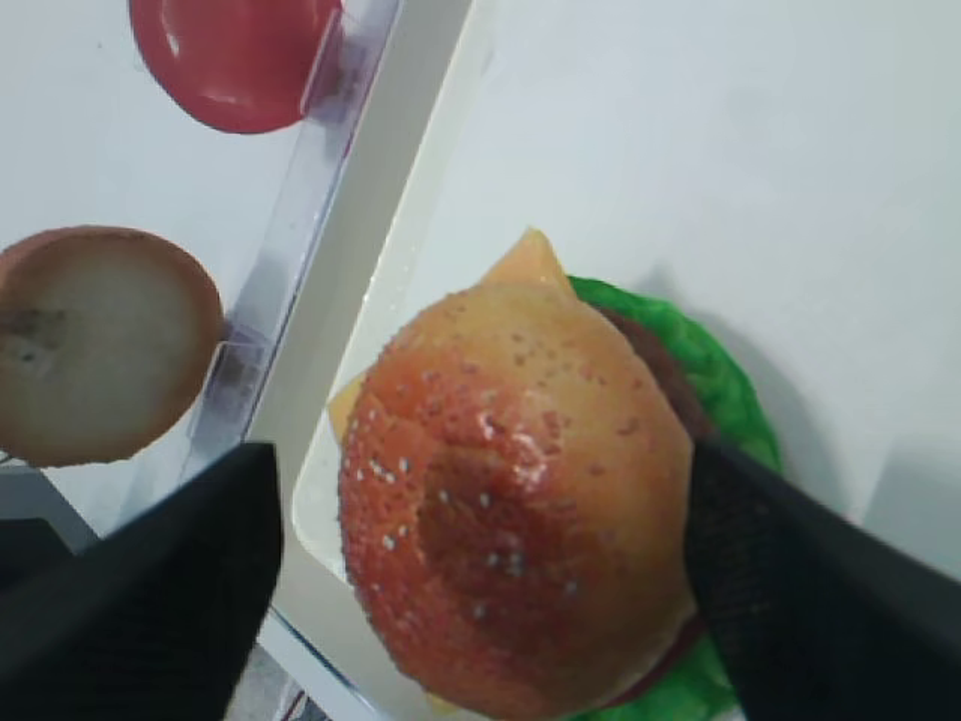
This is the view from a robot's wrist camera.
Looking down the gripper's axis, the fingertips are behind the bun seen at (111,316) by 15 centimeters.
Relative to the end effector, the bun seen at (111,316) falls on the left.
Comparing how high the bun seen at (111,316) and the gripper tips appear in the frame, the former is higher.
